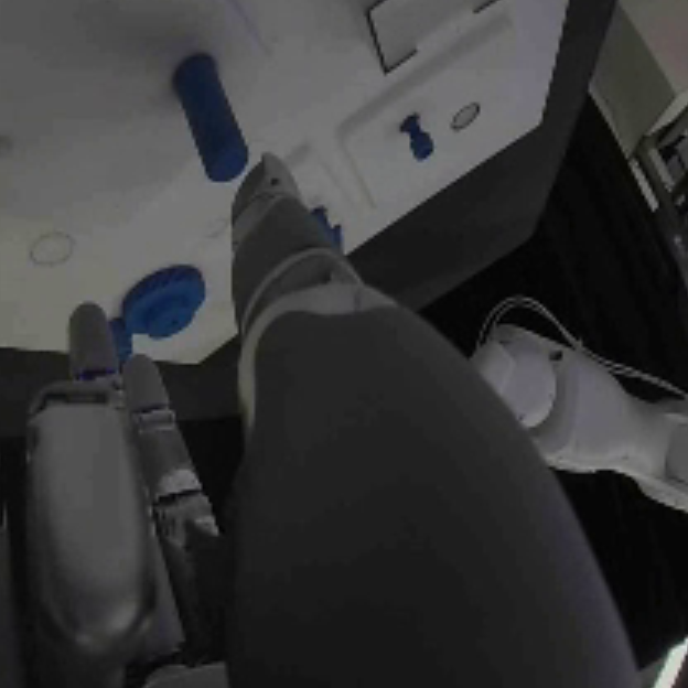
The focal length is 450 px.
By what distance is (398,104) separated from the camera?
0.794ft

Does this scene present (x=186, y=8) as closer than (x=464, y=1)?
Yes

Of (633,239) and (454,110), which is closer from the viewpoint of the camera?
(454,110)

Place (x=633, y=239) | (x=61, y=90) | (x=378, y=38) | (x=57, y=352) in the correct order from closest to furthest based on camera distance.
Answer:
1. (x=61, y=90)
2. (x=378, y=38)
3. (x=57, y=352)
4. (x=633, y=239)

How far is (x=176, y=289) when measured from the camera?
273 millimetres

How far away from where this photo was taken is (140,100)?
0.471 feet

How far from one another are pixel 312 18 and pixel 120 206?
0.107 meters

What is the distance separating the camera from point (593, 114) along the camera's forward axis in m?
1.276

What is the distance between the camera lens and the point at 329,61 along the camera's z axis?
0.197 metres

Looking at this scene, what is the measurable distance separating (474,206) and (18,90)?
43.0 cm

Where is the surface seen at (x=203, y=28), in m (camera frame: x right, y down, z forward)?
(-0.045, -0.088, 0.136)

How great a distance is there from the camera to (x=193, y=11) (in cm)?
12.8

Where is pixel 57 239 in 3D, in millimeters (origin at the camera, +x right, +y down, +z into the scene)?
(-138, -45, 189)

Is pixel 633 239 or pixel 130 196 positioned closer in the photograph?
pixel 130 196

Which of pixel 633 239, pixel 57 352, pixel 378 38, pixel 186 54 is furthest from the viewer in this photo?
pixel 633 239

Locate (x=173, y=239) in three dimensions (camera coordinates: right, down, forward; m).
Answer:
(-0.097, -0.050, 0.245)

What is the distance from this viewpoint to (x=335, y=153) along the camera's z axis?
0.258 m

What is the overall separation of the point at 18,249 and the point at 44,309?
0.181 ft

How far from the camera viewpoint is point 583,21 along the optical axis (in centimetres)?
27.0

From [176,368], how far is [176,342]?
54 mm

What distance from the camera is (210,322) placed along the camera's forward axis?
0.362 m

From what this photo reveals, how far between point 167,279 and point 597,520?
150.5cm

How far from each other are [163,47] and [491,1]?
14.5 centimetres
